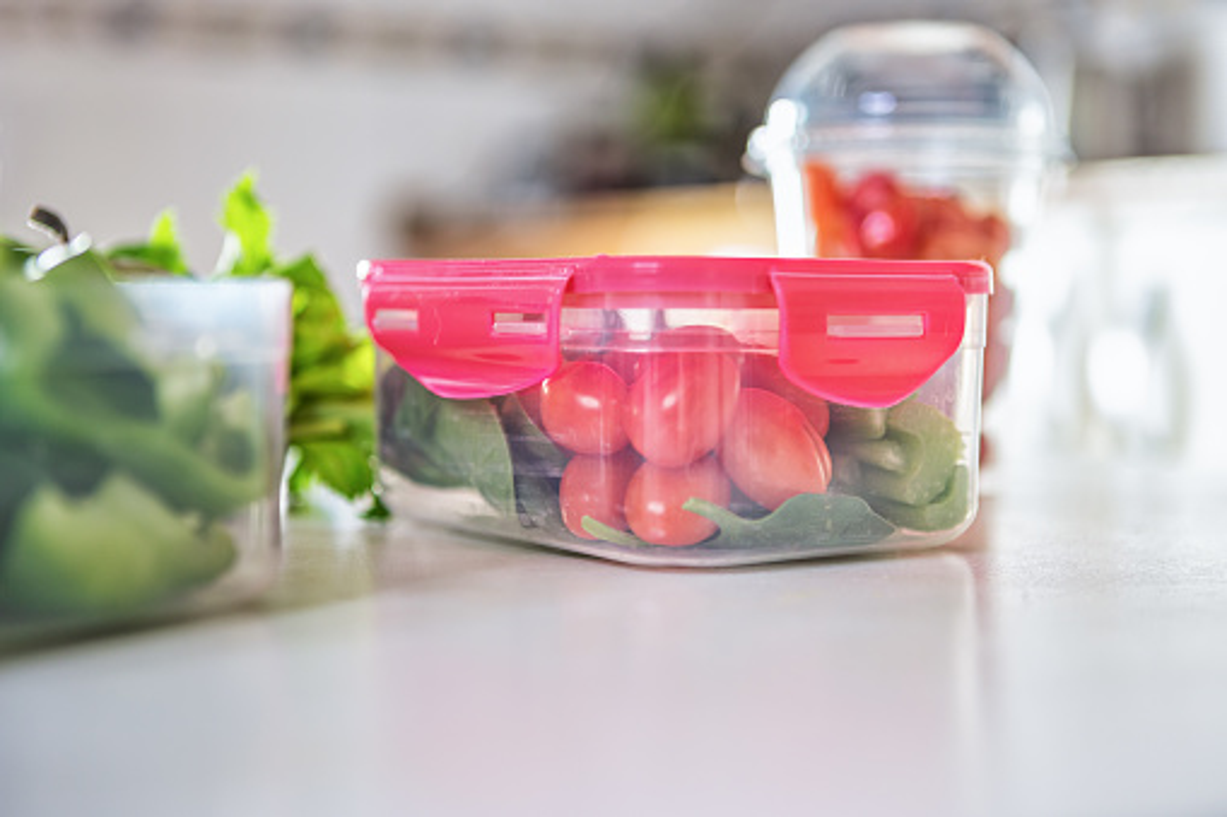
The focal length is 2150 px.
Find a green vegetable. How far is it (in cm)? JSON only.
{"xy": [312, 362], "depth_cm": 64.9}
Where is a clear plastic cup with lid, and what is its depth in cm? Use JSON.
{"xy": [912, 153], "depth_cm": 80.2}
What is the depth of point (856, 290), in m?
0.546
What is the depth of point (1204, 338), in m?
0.919
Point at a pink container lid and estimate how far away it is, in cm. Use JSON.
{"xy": [808, 295], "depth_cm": 53.9}
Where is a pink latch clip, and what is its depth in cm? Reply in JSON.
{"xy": [468, 321], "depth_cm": 57.0}
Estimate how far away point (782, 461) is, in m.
0.541
